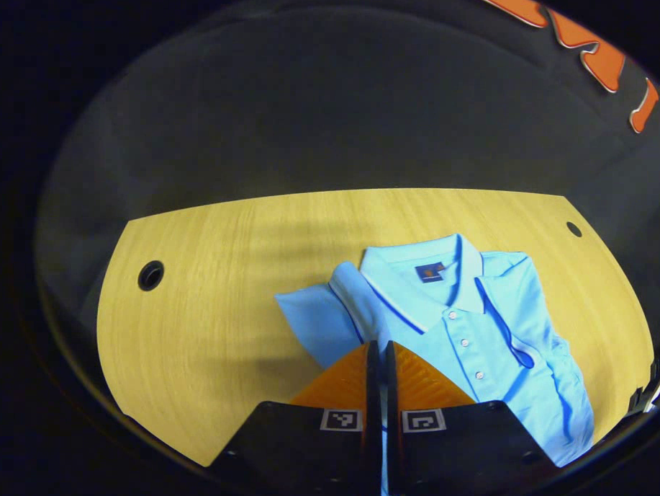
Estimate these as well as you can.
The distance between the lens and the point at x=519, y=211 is 34.6 centimeters.
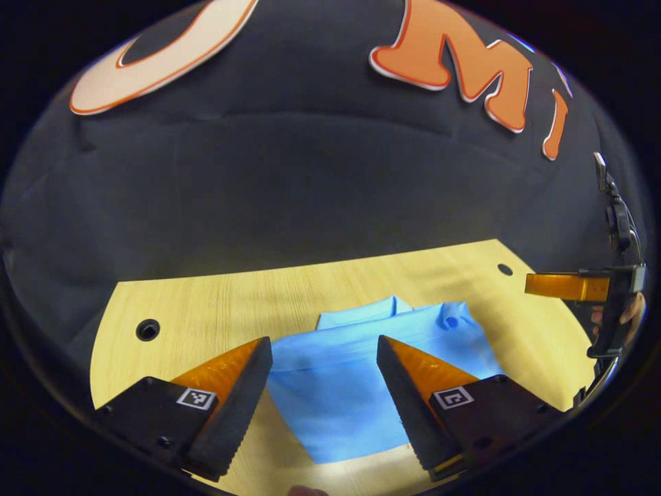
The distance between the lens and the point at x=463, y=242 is 55.7 centimeters.
